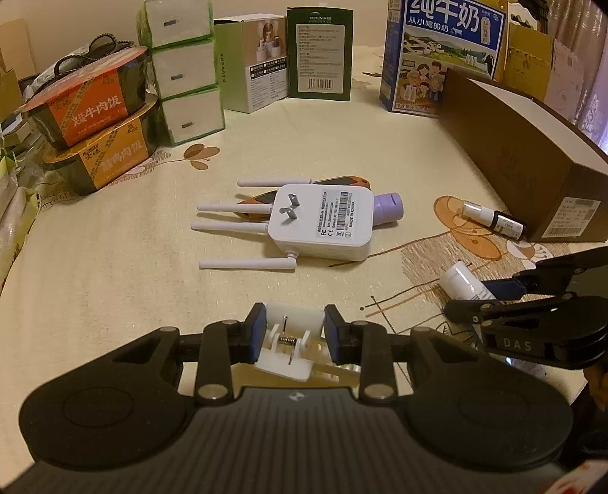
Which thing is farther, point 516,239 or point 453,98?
point 453,98

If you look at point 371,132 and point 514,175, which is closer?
point 514,175

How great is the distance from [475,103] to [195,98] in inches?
17.51

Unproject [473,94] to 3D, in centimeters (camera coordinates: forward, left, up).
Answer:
(34.7, -28.6, 23.7)

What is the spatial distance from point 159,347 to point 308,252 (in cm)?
17.1

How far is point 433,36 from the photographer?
0.373 m

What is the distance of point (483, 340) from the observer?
0.445 ft

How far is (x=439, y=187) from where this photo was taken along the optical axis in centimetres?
33.1

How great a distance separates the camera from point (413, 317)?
0.208 metres

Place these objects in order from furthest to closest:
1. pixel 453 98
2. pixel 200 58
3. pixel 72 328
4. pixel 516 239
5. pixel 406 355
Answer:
pixel 453 98 > pixel 200 58 > pixel 516 239 > pixel 72 328 > pixel 406 355

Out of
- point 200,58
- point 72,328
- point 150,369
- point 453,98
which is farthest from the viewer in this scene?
point 453,98

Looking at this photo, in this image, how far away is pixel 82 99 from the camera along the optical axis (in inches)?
9.91

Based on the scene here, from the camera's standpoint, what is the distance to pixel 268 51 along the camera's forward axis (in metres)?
0.442

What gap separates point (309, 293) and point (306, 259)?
1.41 inches

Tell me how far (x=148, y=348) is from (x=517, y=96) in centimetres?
71.5

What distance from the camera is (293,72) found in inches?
19.96

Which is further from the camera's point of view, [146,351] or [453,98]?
[453,98]

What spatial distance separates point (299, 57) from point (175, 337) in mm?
562

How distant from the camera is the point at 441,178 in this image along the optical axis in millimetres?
346

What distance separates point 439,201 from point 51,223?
1.750 ft

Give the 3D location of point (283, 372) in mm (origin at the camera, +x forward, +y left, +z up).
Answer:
(127, 6, -64)

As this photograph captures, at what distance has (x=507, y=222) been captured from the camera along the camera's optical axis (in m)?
0.258

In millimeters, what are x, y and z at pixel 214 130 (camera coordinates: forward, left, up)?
(437, 137, 186)
